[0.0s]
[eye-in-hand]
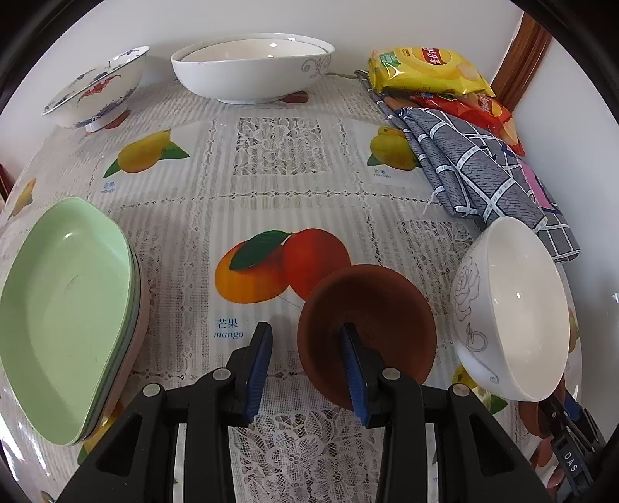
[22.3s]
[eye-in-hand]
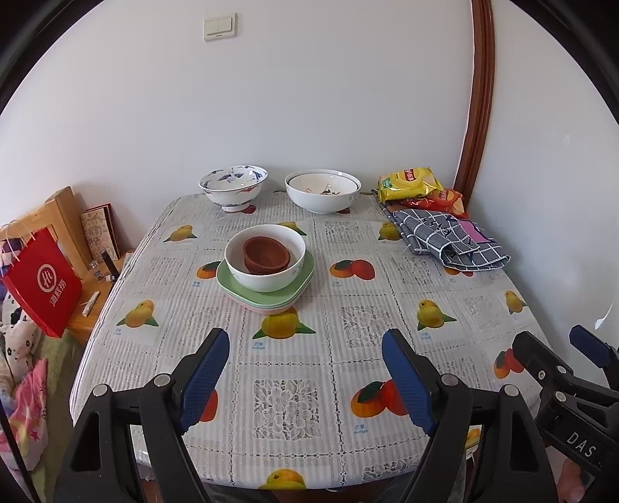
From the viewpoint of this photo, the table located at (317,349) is 31.1 centimeters away.
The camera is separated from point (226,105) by 51.9 centimeters.
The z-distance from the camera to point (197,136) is 56.3 centimeters.
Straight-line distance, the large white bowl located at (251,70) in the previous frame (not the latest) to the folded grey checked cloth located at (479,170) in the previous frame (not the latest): 21.4 centimeters.
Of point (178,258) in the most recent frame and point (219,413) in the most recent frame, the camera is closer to point (219,413) in the most recent frame.
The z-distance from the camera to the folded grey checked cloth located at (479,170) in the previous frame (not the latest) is 14.4 centimeters.
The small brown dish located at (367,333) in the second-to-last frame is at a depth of 12.4 centimeters.
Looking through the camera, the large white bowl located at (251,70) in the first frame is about 15.4 centimeters away.
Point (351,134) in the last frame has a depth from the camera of 60.9 centimeters.
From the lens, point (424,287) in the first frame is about 15.1 centimeters away.
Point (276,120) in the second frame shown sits 56.8 centimeters from the camera.
